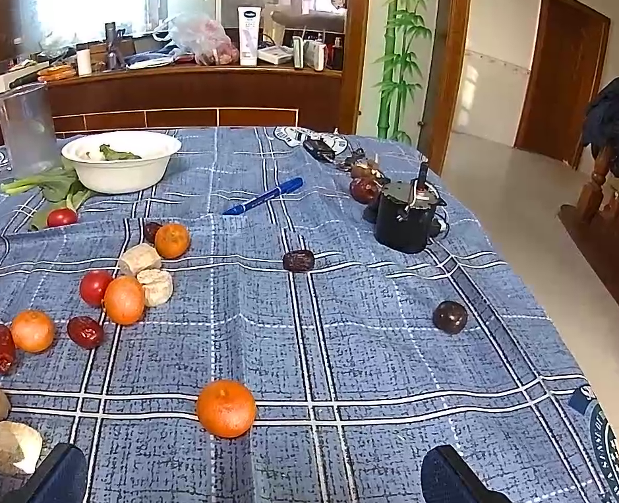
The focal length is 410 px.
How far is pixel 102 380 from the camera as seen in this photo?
0.757 ft

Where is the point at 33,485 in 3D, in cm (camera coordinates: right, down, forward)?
(-6.0, 4.9, 6.2)

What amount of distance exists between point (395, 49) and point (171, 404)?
1109mm

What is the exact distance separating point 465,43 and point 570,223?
2.28 m

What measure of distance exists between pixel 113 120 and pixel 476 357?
1069 mm

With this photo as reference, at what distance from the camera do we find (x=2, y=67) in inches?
39.07

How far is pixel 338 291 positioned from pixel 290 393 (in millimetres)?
116

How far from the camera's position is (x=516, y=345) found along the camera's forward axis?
28.1 cm

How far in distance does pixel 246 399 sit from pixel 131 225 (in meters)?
0.25

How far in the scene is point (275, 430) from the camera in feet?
0.71

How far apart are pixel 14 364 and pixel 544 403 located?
0.38m

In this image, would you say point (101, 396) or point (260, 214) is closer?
point (101, 396)

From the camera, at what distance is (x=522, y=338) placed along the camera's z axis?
0.944 ft

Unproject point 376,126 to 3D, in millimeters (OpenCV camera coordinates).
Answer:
(204, -378, 1166)

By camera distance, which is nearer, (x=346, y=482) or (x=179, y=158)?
(x=346, y=482)

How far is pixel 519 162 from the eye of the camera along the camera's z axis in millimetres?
3700

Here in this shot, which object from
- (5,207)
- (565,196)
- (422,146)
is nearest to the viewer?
(5,207)

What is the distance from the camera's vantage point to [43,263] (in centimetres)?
33.0

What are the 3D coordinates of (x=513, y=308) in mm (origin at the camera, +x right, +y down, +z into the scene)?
(181, 42, 324)

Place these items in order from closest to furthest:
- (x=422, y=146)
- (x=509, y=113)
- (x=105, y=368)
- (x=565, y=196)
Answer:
(x=105, y=368) → (x=422, y=146) → (x=565, y=196) → (x=509, y=113)

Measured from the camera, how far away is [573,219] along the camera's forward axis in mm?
2602

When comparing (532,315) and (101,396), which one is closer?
(101,396)

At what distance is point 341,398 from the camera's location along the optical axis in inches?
9.54
